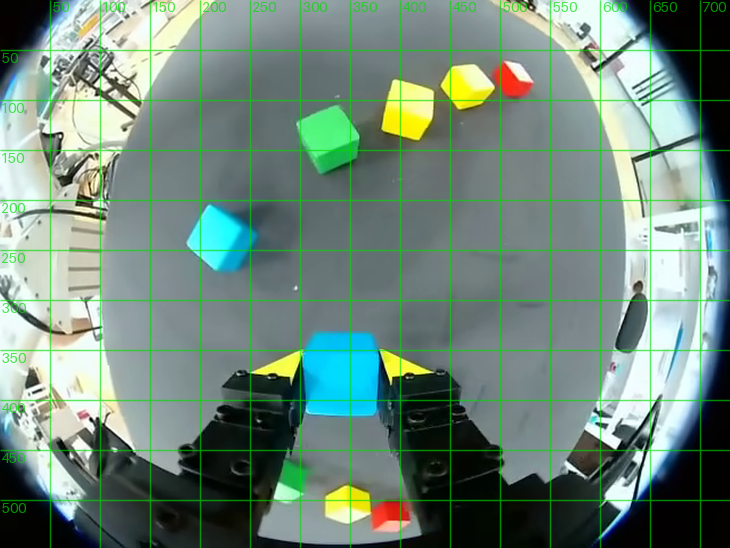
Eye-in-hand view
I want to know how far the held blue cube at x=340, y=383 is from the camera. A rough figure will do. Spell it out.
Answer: Nine centimetres
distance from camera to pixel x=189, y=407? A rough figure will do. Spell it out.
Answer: Fifteen centimetres
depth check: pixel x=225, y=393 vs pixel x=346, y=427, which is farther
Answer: Pixel x=346, y=427
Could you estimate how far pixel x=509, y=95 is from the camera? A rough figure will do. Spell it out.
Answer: Sixteen centimetres
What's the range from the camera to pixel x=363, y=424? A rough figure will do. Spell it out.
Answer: Sixteen centimetres
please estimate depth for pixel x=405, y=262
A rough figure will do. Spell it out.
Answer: Sixteen centimetres
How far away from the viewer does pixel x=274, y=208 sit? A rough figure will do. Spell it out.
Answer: Sixteen centimetres
